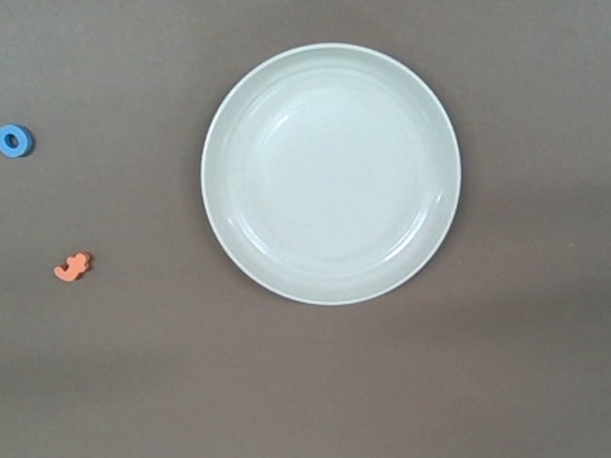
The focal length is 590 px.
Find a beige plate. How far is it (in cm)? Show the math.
Pixel: (330, 174)
Edges: (331, 43), (331, 306)
Span in pixels = 306 − 43 = 263 px
Actual span ≈ 20.0 cm
Depth = focal length × actual span ÷ span in pixels = 590 × 20.0 ÷ 263 = 44.9 cm
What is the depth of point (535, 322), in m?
0.51
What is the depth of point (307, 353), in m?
0.52
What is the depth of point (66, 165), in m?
0.47
